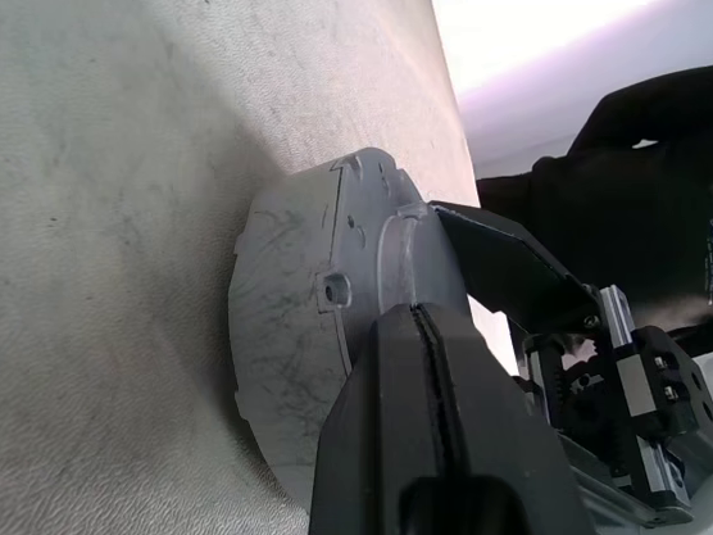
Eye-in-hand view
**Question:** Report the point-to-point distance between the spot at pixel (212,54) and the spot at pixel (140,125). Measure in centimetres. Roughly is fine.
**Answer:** 4 cm

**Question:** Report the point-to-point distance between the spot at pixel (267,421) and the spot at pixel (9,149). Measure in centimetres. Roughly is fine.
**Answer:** 7 cm

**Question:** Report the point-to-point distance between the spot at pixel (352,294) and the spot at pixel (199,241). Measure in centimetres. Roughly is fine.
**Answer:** 4 cm

